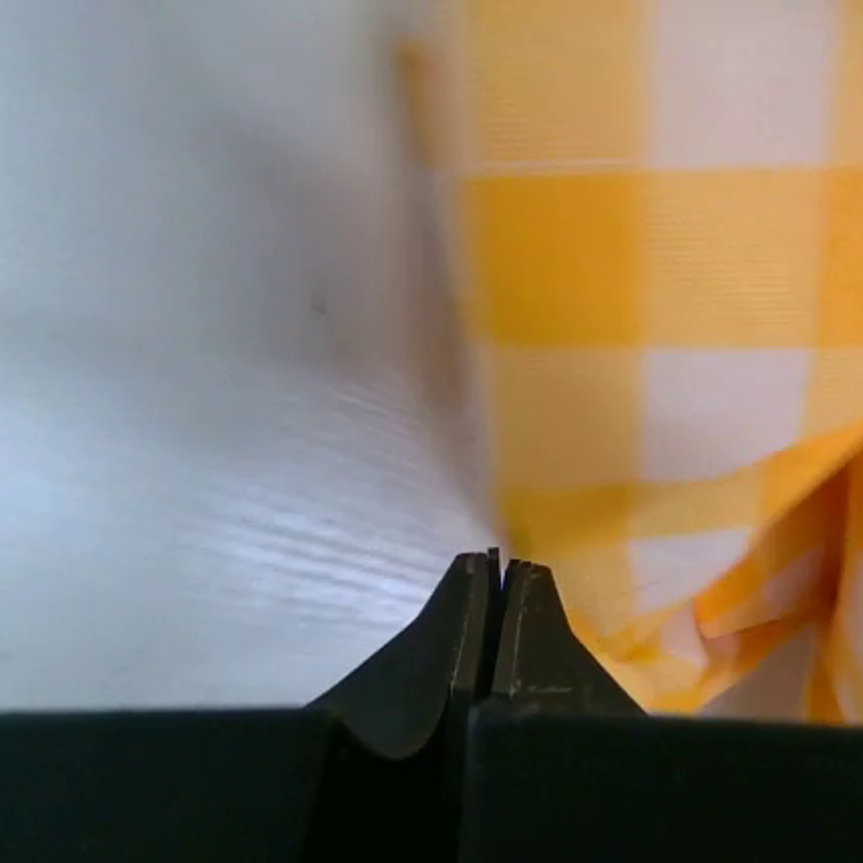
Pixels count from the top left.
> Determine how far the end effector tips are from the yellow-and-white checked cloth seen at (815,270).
Approximately 8.0 cm
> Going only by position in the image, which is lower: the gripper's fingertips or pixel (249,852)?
Pixel (249,852)
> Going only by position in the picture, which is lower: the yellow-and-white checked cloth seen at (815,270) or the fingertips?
The fingertips
